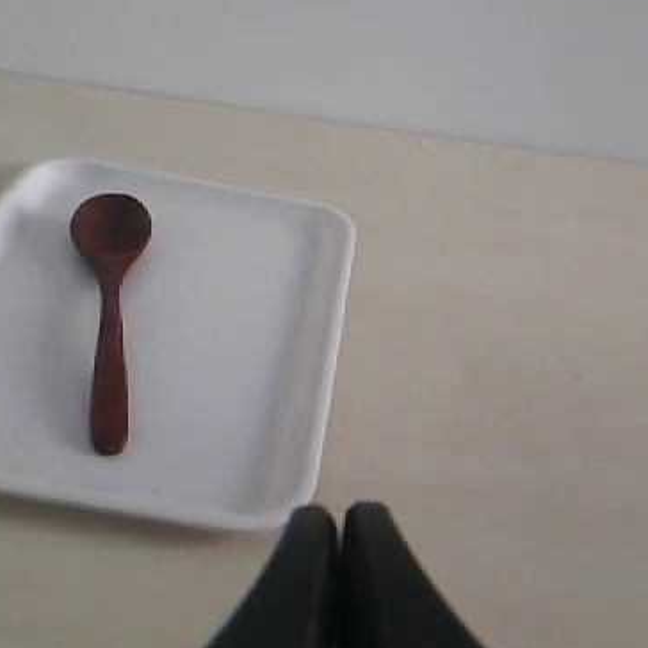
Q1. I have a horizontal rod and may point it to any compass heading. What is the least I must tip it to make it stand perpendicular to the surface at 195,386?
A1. 89 deg

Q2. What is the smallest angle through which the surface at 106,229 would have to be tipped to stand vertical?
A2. 81 deg

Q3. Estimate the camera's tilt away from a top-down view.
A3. 55 deg

